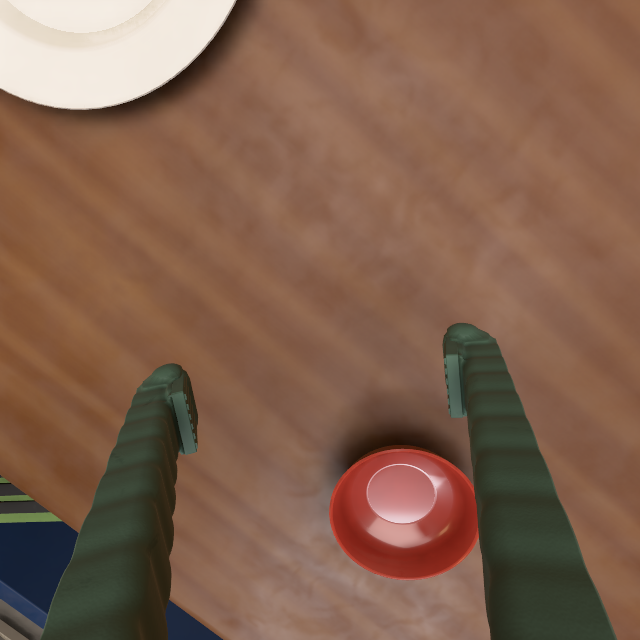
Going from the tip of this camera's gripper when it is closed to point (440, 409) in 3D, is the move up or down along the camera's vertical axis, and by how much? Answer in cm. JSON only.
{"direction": "down", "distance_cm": 4.2}

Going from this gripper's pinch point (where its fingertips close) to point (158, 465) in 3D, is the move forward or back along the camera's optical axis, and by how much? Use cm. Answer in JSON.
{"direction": "back", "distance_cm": 9.5}

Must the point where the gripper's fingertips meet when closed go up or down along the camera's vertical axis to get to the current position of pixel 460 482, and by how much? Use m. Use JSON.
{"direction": "down", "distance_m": 0.099}

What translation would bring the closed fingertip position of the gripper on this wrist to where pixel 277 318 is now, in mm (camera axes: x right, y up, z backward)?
(-34, 34, -101)

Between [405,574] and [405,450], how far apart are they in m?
0.115

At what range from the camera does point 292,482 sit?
0.364 metres

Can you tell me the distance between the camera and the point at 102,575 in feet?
0.282

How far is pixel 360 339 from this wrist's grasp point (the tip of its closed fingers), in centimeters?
10.4

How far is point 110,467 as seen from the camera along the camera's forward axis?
13.4cm

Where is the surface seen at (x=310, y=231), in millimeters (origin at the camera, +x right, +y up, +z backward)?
(-7, 69, -314)

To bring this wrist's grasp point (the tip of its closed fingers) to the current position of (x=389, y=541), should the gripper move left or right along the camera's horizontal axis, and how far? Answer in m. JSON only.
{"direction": "right", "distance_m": 0.062}

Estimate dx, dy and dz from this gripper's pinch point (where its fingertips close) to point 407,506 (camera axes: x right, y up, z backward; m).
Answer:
(0.077, -0.130, -0.118)

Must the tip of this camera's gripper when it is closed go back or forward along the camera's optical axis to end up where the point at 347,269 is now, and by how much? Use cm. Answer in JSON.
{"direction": "forward", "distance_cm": 8.6}

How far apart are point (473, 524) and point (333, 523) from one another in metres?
0.112

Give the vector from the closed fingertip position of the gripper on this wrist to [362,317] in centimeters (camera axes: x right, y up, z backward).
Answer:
(3.5, 3.5, -9.3)

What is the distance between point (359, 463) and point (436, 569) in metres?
0.115

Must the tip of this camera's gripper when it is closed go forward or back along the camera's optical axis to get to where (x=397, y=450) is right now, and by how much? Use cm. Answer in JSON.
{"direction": "forward", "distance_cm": 7.6}

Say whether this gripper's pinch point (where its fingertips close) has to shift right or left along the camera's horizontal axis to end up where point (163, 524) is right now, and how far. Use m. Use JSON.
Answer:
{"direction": "left", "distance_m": 0.046}

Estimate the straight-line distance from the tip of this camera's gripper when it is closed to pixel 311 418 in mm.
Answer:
129

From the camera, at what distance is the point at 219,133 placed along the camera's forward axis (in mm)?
305
